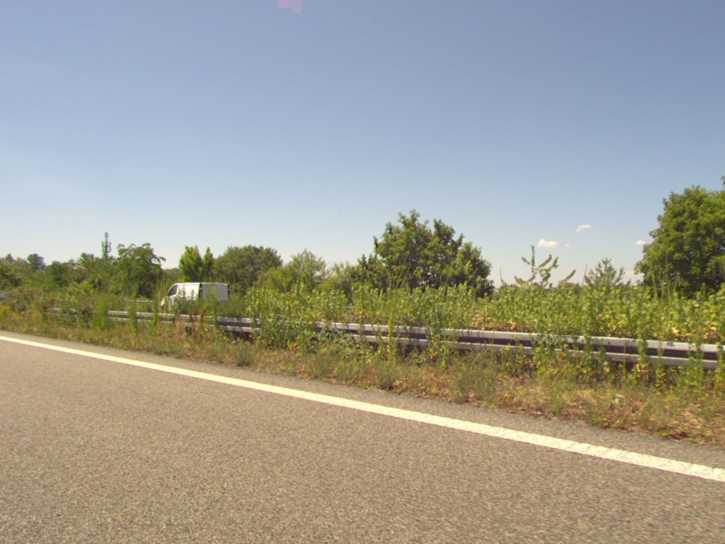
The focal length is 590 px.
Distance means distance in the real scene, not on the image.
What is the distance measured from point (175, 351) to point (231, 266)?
4700 cm

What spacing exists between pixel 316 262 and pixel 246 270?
8.37m

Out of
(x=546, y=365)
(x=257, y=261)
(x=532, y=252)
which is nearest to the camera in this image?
(x=546, y=365)

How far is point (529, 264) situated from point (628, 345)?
1181 inches

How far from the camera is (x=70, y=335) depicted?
59.5ft

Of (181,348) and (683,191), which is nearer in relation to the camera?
(181,348)

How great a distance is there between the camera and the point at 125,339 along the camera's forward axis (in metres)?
14.9

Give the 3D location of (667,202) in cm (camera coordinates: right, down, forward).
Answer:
(1611, -359, 2985)

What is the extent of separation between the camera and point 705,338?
262 inches

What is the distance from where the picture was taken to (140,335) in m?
15.7

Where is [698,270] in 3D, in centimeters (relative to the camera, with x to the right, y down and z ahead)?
(1610, -7, 2696)

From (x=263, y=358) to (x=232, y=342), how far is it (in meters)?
2.06

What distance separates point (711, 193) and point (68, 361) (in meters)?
29.2

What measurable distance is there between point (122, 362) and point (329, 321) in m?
4.15

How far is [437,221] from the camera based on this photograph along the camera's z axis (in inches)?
1773

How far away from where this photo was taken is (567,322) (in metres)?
7.85

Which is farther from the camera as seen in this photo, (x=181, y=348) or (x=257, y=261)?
(x=257, y=261)

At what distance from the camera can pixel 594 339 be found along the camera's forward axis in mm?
7406

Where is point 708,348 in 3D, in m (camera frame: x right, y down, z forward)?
(3.87, 0.83, 6.28)

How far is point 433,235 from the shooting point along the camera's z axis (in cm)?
4510

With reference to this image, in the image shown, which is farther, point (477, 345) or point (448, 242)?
point (448, 242)

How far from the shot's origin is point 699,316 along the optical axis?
7146mm

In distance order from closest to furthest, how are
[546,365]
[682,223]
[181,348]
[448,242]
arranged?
1. [546,365]
2. [181,348]
3. [682,223]
4. [448,242]
